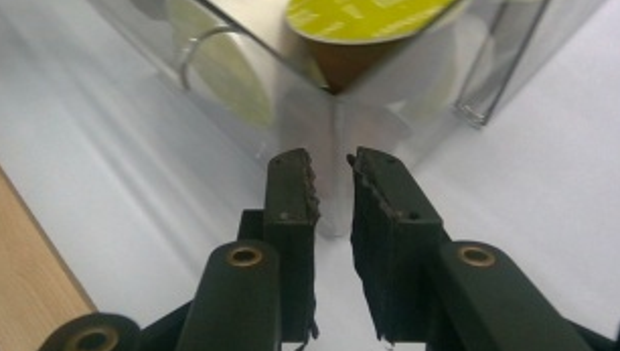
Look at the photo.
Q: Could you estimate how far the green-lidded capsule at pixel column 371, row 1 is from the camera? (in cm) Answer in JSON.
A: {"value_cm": 12.6}
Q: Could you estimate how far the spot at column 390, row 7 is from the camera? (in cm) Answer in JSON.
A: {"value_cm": 11.8}
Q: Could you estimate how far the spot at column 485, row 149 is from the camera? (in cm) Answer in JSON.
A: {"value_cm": 20.7}
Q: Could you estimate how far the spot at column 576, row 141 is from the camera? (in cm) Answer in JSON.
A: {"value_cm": 20.8}
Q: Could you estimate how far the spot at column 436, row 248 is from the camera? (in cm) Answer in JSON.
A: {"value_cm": 7.2}
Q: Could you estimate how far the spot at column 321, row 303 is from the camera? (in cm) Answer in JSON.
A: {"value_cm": 17.4}
